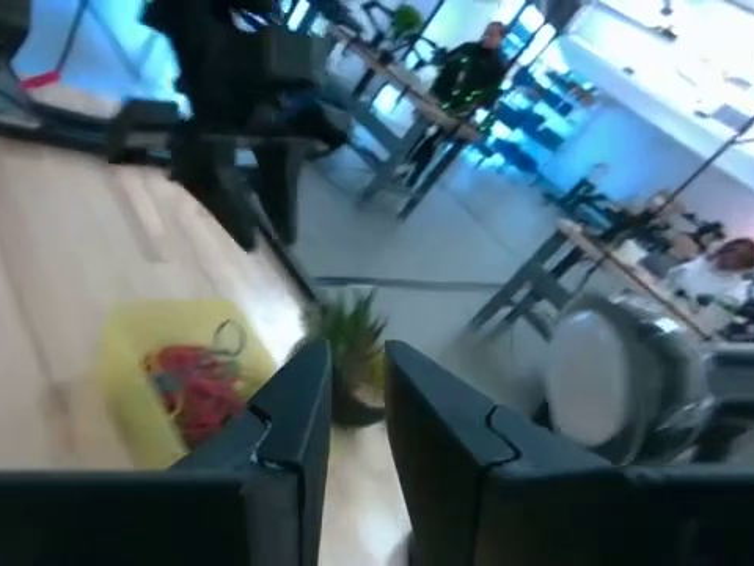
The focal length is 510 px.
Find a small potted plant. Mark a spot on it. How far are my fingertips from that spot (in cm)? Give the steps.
Where the fingertips would meet: at (369, 367), depth ≈ 10.9 cm
Small potted plant: at (341, 319), depth ≈ 51.0 cm
Forward = object depth − fingertip depth = 51.0 − 10.9 = 40.1 cm
Right of the fingertips ≈ 1.1 cm
Down from the fingertips ≈ 2.1 cm
Distance = √(forward² + right² + down²) = √(40.1² + 1.1² + 2.1²) = 40.2 cm
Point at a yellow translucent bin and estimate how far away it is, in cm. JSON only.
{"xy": [150, 324], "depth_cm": 43.5}
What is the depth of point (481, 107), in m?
3.706
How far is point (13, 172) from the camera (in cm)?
55.0
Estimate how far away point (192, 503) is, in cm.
3.4
